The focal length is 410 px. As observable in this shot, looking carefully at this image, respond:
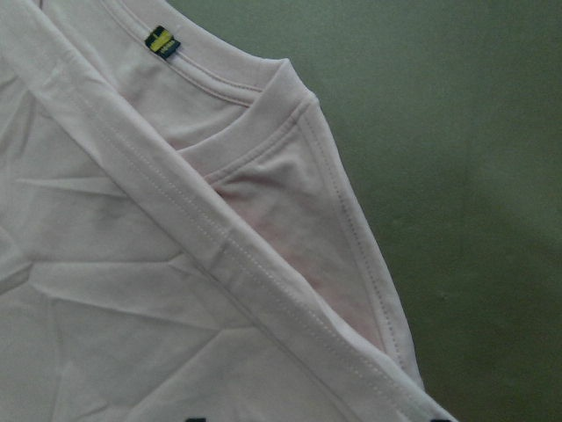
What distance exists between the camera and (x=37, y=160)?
215 millimetres

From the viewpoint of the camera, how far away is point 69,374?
0.668 ft

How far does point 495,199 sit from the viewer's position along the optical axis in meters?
0.164

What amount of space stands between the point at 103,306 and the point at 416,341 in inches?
5.84

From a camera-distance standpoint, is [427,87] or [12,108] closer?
[427,87]

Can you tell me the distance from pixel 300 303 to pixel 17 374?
0.515ft

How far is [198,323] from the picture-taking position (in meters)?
0.189

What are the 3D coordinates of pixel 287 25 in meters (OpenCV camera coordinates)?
(0.003, -0.085, 0.188)

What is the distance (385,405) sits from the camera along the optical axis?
0.555 ft

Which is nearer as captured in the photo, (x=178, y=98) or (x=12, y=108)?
(x=178, y=98)

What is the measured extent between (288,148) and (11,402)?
0.640 ft

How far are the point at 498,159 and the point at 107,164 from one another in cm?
18.0

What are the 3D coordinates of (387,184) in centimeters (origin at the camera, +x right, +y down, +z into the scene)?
(4.5, -1.1, 17.4)

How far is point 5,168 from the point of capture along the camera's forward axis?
0.220 metres

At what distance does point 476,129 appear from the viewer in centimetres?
16.7

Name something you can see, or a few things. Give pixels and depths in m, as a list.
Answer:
- small yellow-and-black neck tag [160, 41]: 0.202 m

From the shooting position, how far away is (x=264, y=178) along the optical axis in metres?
0.186

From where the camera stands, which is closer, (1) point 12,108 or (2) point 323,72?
(2) point 323,72
